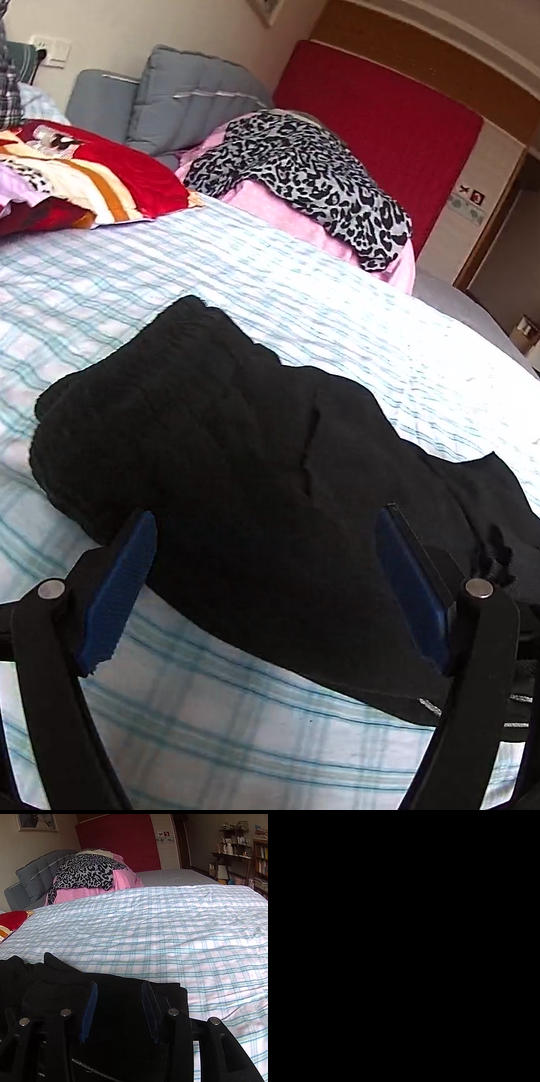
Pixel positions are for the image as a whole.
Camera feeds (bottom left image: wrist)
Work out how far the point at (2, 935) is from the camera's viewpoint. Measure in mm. About 489 millimetres
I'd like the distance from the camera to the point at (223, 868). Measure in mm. About 2405 millimetres
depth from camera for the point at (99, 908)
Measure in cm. About 56.7 centimetres
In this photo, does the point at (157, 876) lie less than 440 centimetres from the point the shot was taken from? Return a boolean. True
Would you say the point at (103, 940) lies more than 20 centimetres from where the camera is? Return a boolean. True
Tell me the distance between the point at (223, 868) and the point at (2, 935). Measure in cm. About 378.4 centimetres
